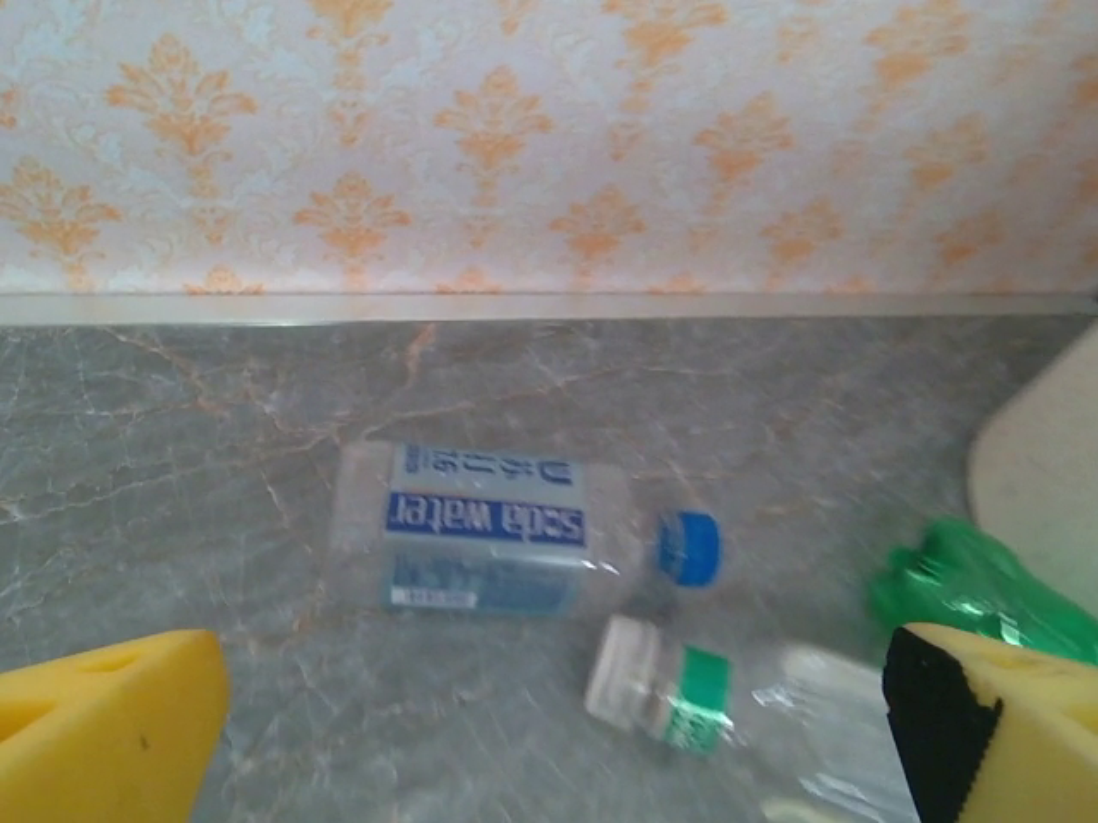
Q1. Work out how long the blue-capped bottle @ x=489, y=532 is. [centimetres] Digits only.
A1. 15.8

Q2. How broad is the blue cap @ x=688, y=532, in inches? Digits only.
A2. 1.0

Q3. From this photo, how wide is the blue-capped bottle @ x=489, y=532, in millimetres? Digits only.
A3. 63

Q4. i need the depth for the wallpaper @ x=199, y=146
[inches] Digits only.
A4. 12.5

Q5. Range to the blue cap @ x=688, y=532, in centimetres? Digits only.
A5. 28.5

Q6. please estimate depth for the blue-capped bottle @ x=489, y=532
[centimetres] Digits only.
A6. 25.2

